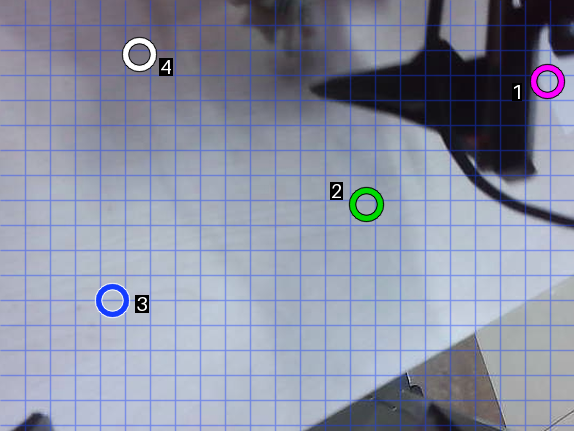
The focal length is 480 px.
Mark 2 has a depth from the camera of 26.1 cm.
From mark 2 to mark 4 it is 13.4 cm.
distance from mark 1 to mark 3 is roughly 28.3 cm
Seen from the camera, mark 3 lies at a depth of 21.5 cm.
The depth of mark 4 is 22.1 cm.
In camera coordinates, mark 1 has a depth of 30.5 cm.
